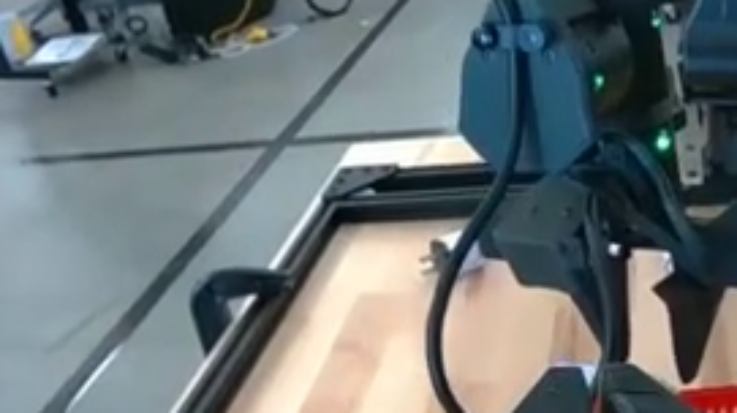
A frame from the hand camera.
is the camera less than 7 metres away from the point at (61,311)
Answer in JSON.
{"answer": true}
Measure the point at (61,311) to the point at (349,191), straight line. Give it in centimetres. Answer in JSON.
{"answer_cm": 207}
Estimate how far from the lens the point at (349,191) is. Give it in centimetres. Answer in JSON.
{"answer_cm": 85}
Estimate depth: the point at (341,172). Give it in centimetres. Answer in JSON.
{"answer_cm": 90}
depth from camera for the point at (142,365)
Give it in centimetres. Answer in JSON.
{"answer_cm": 235}
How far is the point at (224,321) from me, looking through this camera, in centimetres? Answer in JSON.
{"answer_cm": 70}
